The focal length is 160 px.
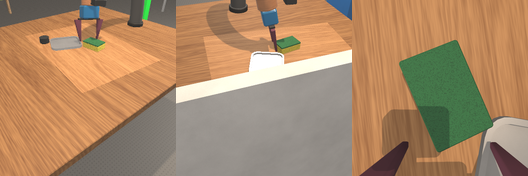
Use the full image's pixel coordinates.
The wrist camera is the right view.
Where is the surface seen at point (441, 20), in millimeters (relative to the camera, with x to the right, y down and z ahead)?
(2, -73, 179)

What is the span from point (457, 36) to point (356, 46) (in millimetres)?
105

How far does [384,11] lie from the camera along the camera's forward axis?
0.18 meters

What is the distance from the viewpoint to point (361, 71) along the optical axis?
17.2 cm

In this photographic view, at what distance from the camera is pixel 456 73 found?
0.15 metres

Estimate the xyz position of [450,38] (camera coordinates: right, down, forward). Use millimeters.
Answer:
(11, -54, 179)

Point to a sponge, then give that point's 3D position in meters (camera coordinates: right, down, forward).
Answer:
(446, 95), at (0.006, 0.006, 0.146)

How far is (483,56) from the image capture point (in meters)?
0.18

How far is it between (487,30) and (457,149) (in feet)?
0.45

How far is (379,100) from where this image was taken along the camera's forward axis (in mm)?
172

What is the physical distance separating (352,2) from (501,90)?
183 mm

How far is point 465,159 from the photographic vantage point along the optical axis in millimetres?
174

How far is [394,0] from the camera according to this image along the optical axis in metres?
0.18

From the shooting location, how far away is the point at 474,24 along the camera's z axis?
0.18 meters

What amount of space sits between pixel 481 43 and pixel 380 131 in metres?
0.14
